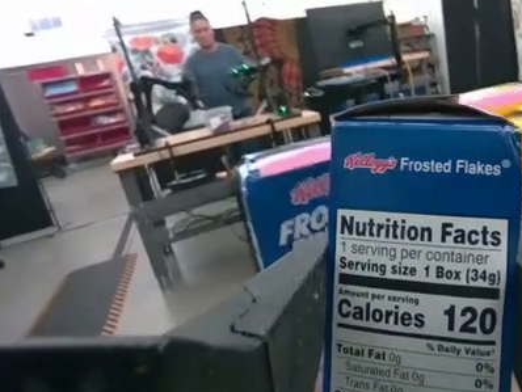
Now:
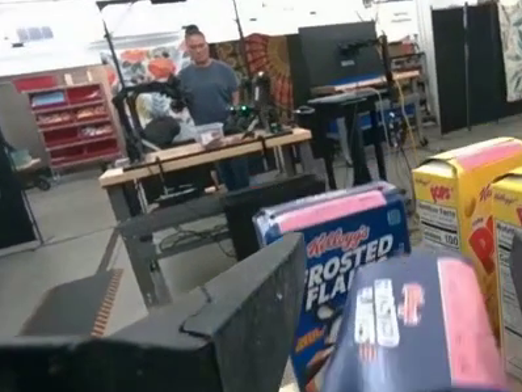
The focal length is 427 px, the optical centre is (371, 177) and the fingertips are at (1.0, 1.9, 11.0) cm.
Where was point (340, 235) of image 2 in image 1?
[327, 180]
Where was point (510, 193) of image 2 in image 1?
[517, 131]
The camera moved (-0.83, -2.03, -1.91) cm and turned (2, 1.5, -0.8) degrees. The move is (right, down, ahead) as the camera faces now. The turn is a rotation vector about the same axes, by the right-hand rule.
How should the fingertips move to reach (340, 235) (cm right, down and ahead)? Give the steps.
Same point in image 1: (327, 180)
Lens distortion: small
Corrected for the turn = (327, 180) rotated by (-2, -1.5, 0.8) degrees = (315, 194)
Parallax in y = 194 - 235 = -41 px
Pixels from centre = 194 - 177 = 17 px
Depth = (focal length · move down - pixels from centre · move ahead) / parallax = (427 · (-2.03) - 17 · (-1.91)) / (-41) = (-866.81 - (-32.47)) / (-41) = -834.34 / (-41) = 20.3 cm
Right of the camera = (x - centre x) · depth / focal length = (340 - 371) · 20.3 / 427 = -1.5 cm
Down from the camera = (y - centre y) · depth / focal length = (235 - 177) · 20.3 / 427 = 2.8 cm
Offset = (right, down, depth) - fingertips = (-1.5, 2.8, 20.3) - (1.0, 1.9, 11.0) = (-2.5, 0.9, 9.3) cm
If I closed now, would that point be between the fingertips? no
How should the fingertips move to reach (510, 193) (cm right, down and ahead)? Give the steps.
Same point in image 1: (517, 131)
Lens distortion: small
Corrected for the turn = (517, 131) rotated by (-2, -1.5, 0.8) degrees = (505, 148)
Parallax in y = 148 - 193 = -45 px
Pixels from centre = 148 - 177 = -29 px
Depth = (focal length · move down - pixels from centre · move ahead) / parallax = (427 · (-2.03) - (-29) · (-1.91)) / (-45) = (-866.81 - 55.39) / (-45) = -922.2 / (-45) = 20.5 cm
Right of the camera = (x - centre x) · depth / focal length = (510 - 371) · 20.5 / 427 = 6.7 cm
Down from the camera = (y - centre y) · depth / focal length = (193 - 177) · 20.5 / 427 = 0.8 cm
Offset = (right, down, depth) - fingertips = (6.7, 0.8, 20.5) - (1.0, 1.9, 11.0) = (5.7, -1.1, 9.5) cm
If I closed now, would that point be between the fingertips? no
